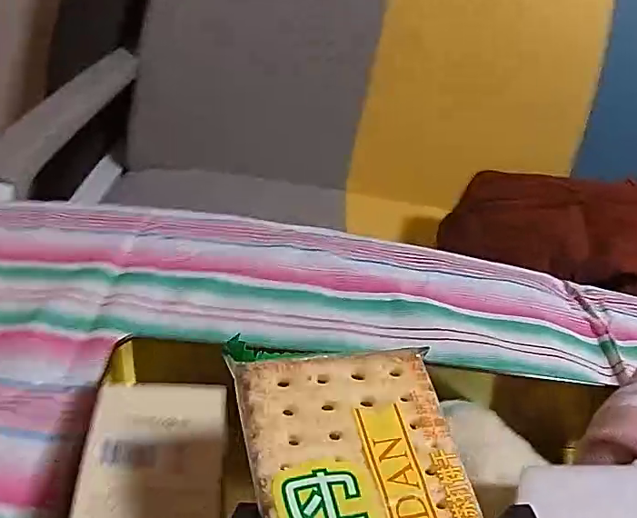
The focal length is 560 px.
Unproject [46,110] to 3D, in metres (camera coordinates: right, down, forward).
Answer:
(-0.336, -0.196, 0.622)

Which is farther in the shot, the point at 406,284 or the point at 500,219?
the point at 500,219

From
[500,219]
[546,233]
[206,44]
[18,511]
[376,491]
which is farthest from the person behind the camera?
[206,44]

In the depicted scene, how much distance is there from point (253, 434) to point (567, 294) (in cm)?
38.4

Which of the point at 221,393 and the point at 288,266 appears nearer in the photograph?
the point at 221,393

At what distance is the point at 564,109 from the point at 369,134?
336mm

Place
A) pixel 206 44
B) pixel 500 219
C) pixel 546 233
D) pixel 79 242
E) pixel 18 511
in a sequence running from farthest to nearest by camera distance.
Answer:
pixel 206 44, pixel 500 219, pixel 546 233, pixel 79 242, pixel 18 511

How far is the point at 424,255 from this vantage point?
0.418 m

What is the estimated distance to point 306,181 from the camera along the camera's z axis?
924 mm

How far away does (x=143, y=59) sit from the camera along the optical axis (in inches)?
33.47

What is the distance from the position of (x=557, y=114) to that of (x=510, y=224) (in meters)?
0.372

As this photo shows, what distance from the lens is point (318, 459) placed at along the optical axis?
0.354ft

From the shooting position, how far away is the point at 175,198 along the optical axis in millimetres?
847

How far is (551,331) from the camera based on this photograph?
0.366m

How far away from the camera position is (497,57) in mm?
842

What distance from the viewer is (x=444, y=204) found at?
0.939 m

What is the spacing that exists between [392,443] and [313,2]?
0.841 meters

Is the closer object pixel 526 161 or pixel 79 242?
pixel 79 242

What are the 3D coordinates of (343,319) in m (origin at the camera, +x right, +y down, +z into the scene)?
(0.015, 0.037, 0.338)

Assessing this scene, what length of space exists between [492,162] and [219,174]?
1.486 feet

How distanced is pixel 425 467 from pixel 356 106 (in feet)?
2.702

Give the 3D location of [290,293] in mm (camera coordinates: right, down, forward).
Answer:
(-18, 22, 351)

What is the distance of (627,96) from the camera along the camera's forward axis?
0.859 metres
